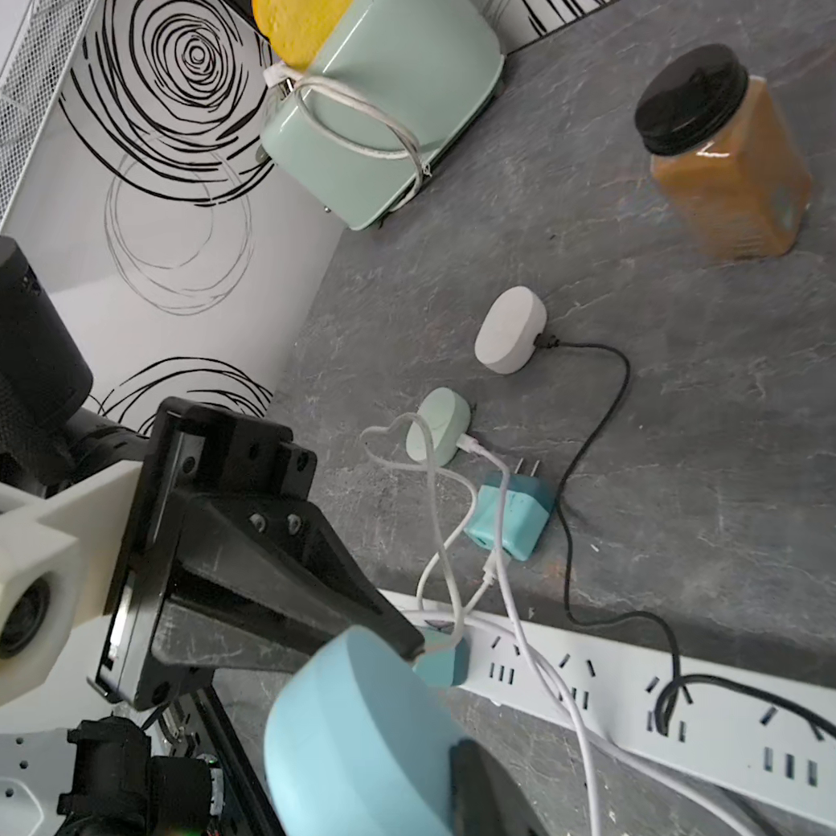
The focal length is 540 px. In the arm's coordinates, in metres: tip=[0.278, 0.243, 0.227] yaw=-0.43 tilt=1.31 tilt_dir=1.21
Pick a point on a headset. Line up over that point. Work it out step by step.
Headset: pixel (361, 780)
Going straight down, the gripper lands at: (350, 748)
Error right in the image ≈ 0.006 m
Error up in the image ≈ -0.011 m
Image right, in the arm's axes = (cos(yaw), sin(yaw)) = (cos(-0.43), sin(-0.43)) = (0.909, -0.417)
Image up, in the arm's axes = (-sin(yaw), cos(yaw)) = (0.417, 0.909)
Move = error right · image right + error up · image up = 0.006 · (0.909, -0.417) + (-0.011) · (0.417, 0.909) = (0.001, -0.013) m
Goal = tip + move = (0.278, 0.243) + (0.001, -0.013) = (0.279, 0.230) m
Length of the move = √(0.001² + (-0.013)²) = 0.013 m
Lined up before moving (within 0.02 m)? 0.013 < 0.02, so yes
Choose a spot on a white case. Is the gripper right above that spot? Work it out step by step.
White case: pixel (511, 342)
Going straight down, the gripper lands at: (350, 748)
Error right in the image ≈ 0.089 m
Error up in the image ≈ 0.330 m
Image right, in the arm's axes = (cos(yaw), sin(yaw)) = (cos(-0.43), sin(-0.43)) = (0.909, -0.417)
Image up, in the arm's axes = (-sin(yaw), cos(yaw)) = (0.417, 0.909)
Move = error right · image right + error up · image up = 0.089 · (0.909, -0.417) + 0.330 · (0.417, 0.909) = (0.219, 0.263) m
Goal = tip + move = (0.278, 0.243) + (0.219, 0.263) = (0.497, 0.506) m
Length of the move = √(0.219² + 0.263²) = 0.342 m
Lined up (within 0.02 m)? 0.342 ≥ 0.02, so no
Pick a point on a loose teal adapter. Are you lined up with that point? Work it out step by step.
Loose teal adapter: pixel (526, 525)
Going straight down, the gripper lands at: (350, 748)
Error right in the image ≈ 0.064 m
Error up in the image ≈ 0.182 m
Image right, in the arm's axes = (cos(yaw), sin(yaw)) = (cos(-0.43), sin(-0.43)) = (0.909, -0.417)
Image up, in the arm's axes = (-sin(yaw), cos(yaw)) = (0.417, 0.909)
Move = error right · image right + error up · image up = 0.064 · (0.909, -0.417) + 0.182 · (0.417, 0.909) = (0.134, 0.139) m
Goal = tip + move = (0.278, 0.243) + (0.134, 0.139) = (0.412, 0.382) m
Length of the move = √(0.134² + 0.139²) = 0.193 m
Lined up (within 0.02 m)? 0.193 ≥ 0.02, so no
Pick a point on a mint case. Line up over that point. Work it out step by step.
Mint case: pixel (441, 420)
Going straight down, the gripper lands at: (350, 748)
Error right in the image ≈ 0.024 m
Error up in the image ≈ 0.290 m
Image right, in the arm's axes = (cos(yaw), sin(yaw)) = (cos(-0.43), sin(-0.43)) = (0.909, -0.417)
Image up, in the arm's axes = (-sin(yaw), cos(yaw)) = (0.417, 0.909)
Move = error right · image right + error up · image up = 0.024 · (0.909, -0.417) + 0.290 · (0.417, 0.909) = (0.143, 0.254) m
Goal = tip + move = (0.278, 0.243) + (0.143, 0.254) = (0.421, 0.497) m
Length of the move = √(0.143² + 0.254²) = 0.291 m
Lined up before moving (within 0.02 m)? 0.291 ≥ 0.02, so no
